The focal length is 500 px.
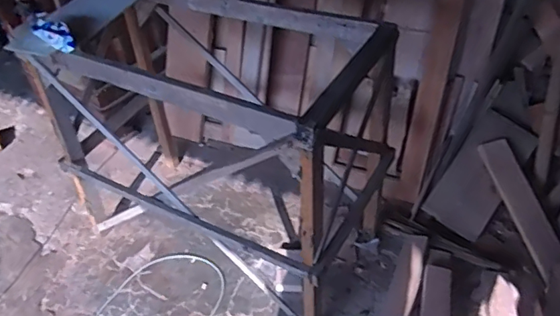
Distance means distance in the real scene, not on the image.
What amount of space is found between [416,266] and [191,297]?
703 millimetres

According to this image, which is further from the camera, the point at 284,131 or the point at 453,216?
the point at 453,216

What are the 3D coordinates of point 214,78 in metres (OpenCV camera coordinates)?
(-0.282, -0.339, 2.129)

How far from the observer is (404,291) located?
4.974 ft

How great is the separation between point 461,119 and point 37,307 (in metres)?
1.582

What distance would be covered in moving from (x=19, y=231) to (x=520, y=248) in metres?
1.759

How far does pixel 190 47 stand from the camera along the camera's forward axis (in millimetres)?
2069

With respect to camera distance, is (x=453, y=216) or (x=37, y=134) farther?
(x=37, y=134)

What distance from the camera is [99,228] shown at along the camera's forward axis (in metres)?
1.740

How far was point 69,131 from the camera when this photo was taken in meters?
1.542

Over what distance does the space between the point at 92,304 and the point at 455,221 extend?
4.021ft

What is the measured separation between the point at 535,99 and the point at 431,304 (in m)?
0.879

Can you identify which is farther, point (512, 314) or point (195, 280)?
point (195, 280)

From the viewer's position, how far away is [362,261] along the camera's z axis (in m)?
1.656

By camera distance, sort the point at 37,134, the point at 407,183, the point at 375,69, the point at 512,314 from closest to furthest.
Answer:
the point at 375,69, the point at 512,314, the point at 407,183, the point at 37,134

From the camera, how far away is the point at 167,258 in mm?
1696

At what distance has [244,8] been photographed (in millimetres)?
1371

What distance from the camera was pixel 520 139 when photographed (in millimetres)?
1784

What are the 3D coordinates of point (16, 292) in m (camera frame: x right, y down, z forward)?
(-0.884, 0.451, 1.613)

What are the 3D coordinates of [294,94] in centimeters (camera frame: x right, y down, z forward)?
(5.5, -26.6, 212.3)

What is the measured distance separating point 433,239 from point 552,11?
0.972m

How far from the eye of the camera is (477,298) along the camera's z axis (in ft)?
4.977

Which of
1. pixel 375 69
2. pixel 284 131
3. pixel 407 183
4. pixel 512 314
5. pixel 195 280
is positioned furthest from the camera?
pixel 407 183
